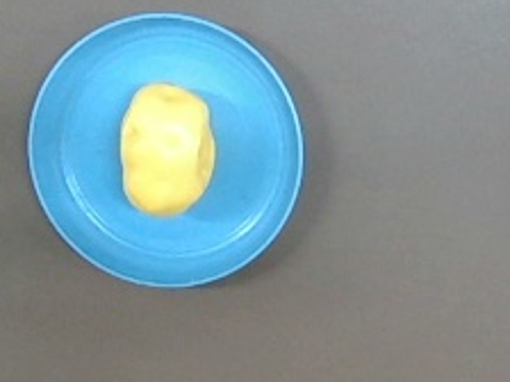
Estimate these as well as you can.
The plate at (201, 246) width? A rough figure will do. Spell it out.
Answer:
Twenty centimetres
Estimate depth: the plate at (201, 246). A rough figure will do. Spell it out.
Answer:
Sixty-six centimetres
